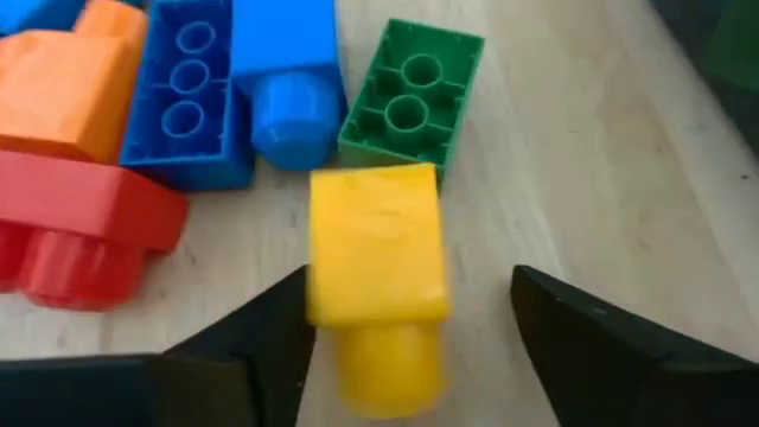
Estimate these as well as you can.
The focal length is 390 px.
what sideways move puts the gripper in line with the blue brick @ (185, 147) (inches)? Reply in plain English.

In the left-right direction, the blue brick @ (185, 147) is displaced from the claw by 2.7 inches to the left.

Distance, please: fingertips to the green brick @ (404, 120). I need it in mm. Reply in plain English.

The gap between the jaw tips and the green brick @ (404, 120) is about 47 millimetres.

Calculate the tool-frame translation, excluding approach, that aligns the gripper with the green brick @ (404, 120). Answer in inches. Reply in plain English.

To line the gripper up with the green brick @ (404, 120) in its own frame, it should move 0.1 inches to the left and 1.6 inches up.

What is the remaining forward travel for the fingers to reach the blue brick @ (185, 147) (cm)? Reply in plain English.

For the fingertips to be even with the blue brick @ (185, 147), the arm must advance 1.5 centimetres.

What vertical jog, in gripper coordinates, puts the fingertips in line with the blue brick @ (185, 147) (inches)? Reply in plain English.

For the arm to point straight at the blue brick @ (185, 147), its up/down shift in the tool frame is 1.4 inches up.

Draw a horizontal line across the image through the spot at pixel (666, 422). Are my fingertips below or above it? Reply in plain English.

The fingertips appear above the spot at pixel (666, 422) in the image.

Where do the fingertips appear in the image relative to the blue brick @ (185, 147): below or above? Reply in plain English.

In the image, the fingertips are below the blue brick @ (185, 147).

